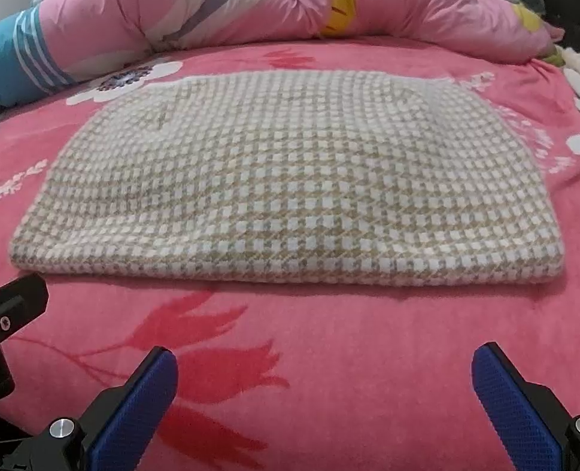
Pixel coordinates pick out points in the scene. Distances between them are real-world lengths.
measured distance pixel (525, 295) to pixel (430, 302): 0.073 meters
line length pixel (468, 263) to pixel (394, 43): 0.663 meters
straight-line distance pixel (39, 336) to pixel (73, 370): 0.047 meters
pixel (73, 370) observed depth: 0.209 meters
pixel (430, 302) depth estimate: 0.221 meters
distance camera to pixel (468, 263): 0.220 meters
camera-nearest of pixel (61, 446) and pixel (394, 43): pixel (61, 446)
